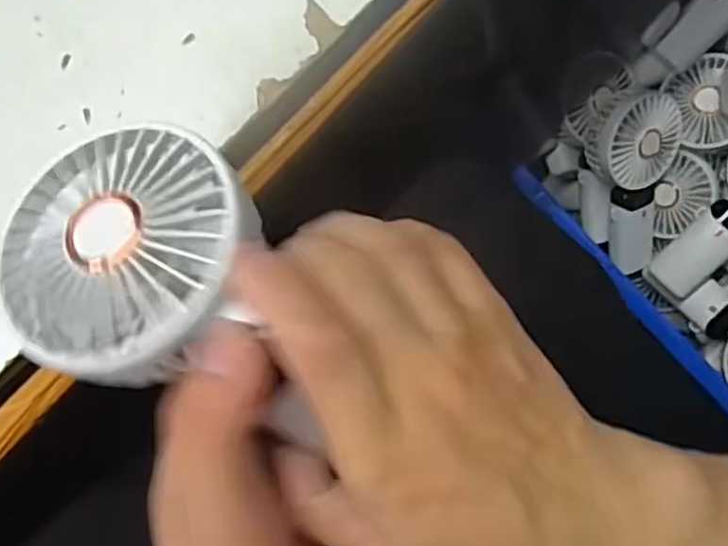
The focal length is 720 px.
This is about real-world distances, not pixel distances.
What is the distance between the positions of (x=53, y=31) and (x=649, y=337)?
54.1 centimetres

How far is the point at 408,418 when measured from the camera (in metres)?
0.211

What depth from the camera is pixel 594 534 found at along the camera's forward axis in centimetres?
22.8

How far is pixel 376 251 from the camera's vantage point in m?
0.229

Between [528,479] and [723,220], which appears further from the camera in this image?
[723,220]

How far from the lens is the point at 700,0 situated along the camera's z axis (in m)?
0.660

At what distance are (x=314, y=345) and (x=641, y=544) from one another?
122 mm

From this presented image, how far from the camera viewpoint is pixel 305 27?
31.5cm

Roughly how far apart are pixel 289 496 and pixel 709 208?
22.62 inches

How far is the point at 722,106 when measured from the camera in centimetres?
65.1

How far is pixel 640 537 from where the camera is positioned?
0.757ft

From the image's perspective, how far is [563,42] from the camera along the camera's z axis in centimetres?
71.2

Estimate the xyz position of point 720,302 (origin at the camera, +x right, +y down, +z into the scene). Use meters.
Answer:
(0.353, 0.027, 0.710)

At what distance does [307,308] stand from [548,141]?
1.771 ft

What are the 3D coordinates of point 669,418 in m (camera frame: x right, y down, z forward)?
(0.274, 0.129, 0.650)

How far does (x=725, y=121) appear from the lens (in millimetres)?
669

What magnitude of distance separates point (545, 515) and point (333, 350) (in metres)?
0.082

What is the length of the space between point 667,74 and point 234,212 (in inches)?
23.28

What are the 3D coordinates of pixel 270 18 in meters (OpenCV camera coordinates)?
(-0.041, -0.113, 0.315)
